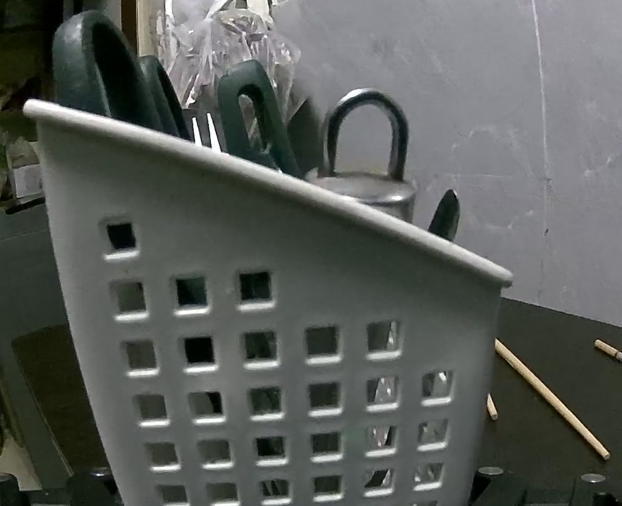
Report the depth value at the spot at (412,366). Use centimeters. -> ~8.6 centimetres.
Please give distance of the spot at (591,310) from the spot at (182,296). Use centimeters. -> ~50.5 centimetres.
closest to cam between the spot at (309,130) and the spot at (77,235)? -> The spot at (77,235).
